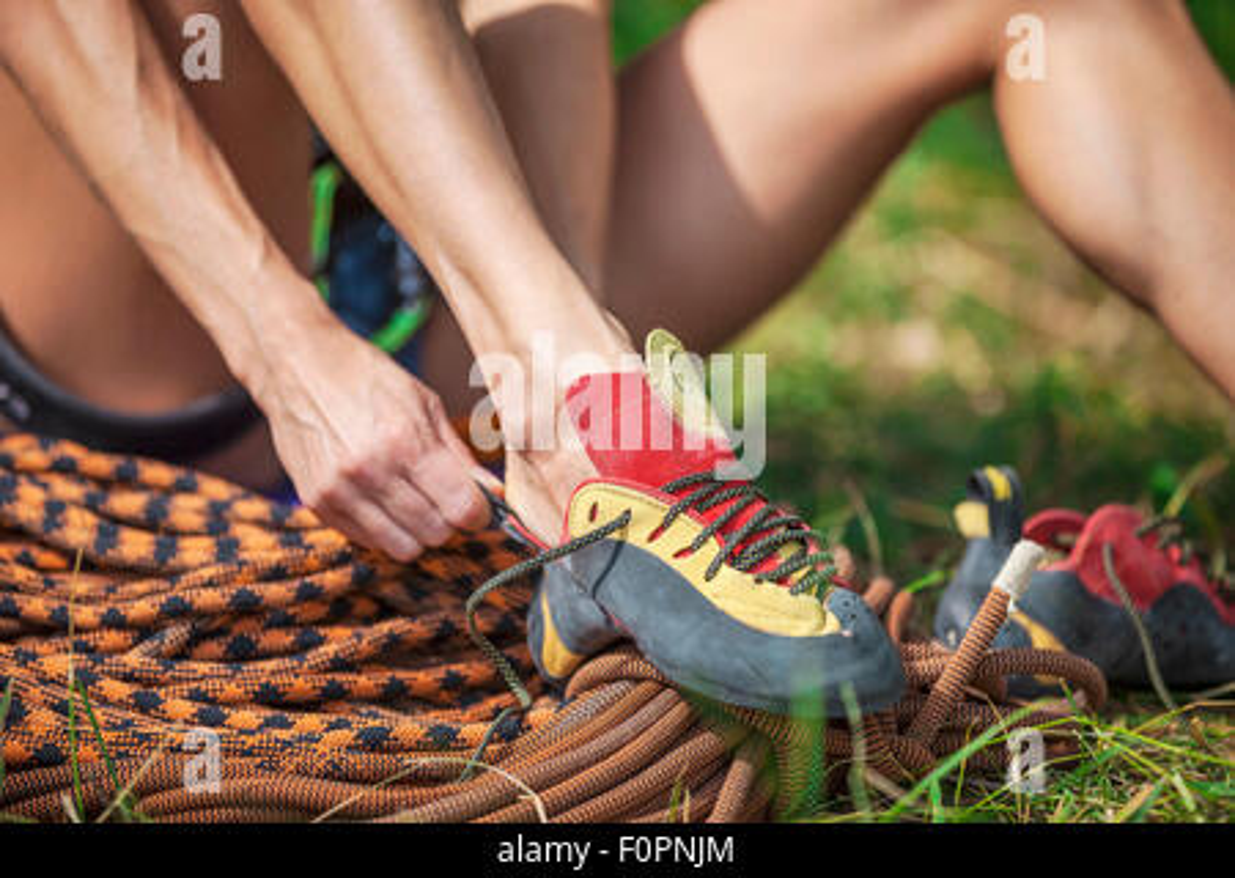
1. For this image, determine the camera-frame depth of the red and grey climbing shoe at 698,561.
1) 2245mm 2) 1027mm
2)
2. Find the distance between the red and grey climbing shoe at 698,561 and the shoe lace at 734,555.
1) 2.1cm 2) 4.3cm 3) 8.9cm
1)
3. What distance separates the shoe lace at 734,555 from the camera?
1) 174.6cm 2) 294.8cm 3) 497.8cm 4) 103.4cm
4)
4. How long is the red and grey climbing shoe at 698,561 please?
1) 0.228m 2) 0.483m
1)
